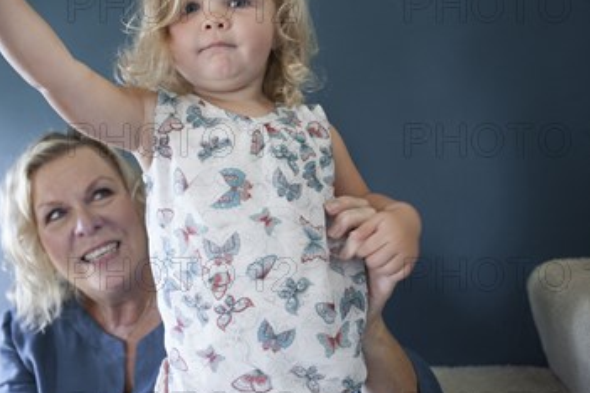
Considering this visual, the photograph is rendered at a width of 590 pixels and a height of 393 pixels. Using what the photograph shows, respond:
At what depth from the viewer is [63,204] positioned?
1.55 metres

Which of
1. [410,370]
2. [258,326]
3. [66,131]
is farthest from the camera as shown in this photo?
[66,131]

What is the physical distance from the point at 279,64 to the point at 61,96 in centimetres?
40

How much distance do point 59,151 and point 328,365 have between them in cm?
77

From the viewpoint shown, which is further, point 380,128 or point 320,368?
point 380,128

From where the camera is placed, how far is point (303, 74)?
1196 millimetres

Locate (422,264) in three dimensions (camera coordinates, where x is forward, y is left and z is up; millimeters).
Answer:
(1867, -269, -144)

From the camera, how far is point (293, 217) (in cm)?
104

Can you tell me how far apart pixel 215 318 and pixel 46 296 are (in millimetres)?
683

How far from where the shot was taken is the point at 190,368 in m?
1.03

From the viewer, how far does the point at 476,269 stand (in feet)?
6.14

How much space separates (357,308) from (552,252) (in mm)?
878

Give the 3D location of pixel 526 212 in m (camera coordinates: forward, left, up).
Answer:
(1.87, -0.49, -0.03)

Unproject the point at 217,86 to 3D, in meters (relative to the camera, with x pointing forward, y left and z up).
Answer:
(1.08, 0.10, 0.14)

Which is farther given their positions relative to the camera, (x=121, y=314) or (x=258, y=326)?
(x=121, y=314)

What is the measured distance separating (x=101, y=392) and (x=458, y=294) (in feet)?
2.59

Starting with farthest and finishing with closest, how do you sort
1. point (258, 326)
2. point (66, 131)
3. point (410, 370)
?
point (66, 131) > point (410, 370) > point (258, 326)

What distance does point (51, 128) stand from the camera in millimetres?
1879

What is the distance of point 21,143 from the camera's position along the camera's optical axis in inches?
74.2

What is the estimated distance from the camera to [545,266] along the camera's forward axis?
1.68 m

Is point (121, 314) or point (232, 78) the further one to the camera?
point (121, 314)

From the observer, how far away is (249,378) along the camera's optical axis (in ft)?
3.32

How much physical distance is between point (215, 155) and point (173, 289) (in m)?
0.17
